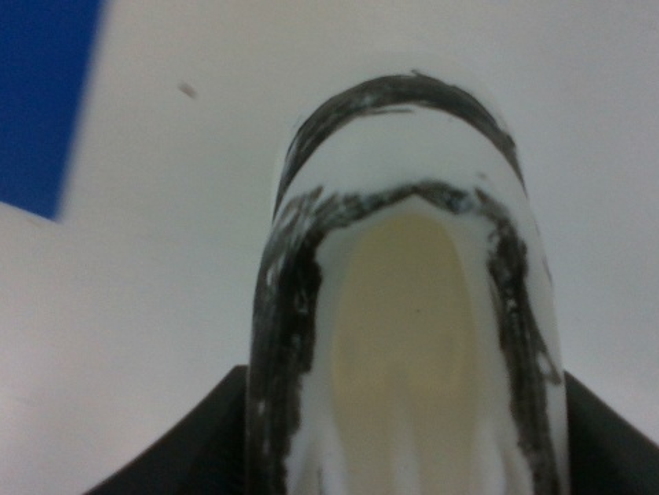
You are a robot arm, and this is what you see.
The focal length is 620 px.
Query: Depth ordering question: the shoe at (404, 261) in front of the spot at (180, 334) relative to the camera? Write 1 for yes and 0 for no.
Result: 1
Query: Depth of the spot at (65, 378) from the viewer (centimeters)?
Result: 21.9
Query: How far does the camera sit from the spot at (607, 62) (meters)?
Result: 0.188
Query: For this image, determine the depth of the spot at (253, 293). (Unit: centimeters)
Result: 20.9
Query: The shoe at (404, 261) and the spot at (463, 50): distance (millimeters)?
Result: 114
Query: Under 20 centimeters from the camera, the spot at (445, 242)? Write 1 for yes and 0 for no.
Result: 1
